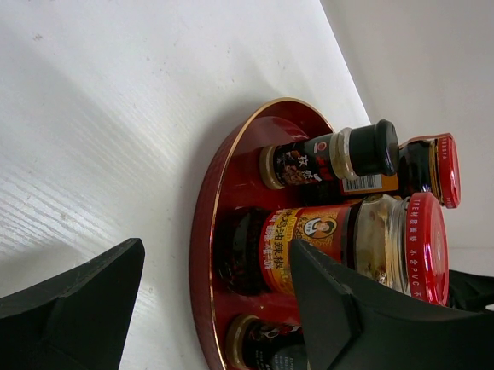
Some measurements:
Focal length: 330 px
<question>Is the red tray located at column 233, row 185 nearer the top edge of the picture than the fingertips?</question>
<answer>Yes.</answer>
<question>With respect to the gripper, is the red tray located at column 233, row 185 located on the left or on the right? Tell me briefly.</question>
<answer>The red tray lies to the gripper's right.</answer>
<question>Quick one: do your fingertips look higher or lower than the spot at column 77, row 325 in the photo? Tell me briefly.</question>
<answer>The fingertips are higher in the photo.</answer>
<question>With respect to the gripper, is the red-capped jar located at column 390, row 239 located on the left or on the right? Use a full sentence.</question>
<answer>The red-capped jar located at column 390, row 239 lies to the gripper's right.</answer>
